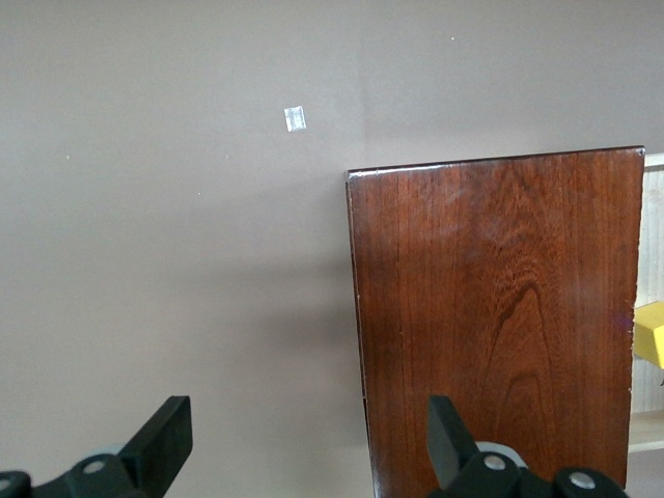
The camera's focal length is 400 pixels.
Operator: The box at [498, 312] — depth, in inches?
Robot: 14 inches
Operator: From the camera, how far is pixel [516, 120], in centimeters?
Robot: 53 centimeters
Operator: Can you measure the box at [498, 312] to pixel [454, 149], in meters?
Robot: 0.26 meters
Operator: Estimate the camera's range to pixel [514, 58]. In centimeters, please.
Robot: 52 centimeters
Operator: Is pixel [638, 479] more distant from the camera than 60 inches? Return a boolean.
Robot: false
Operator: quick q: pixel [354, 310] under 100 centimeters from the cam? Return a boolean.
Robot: true
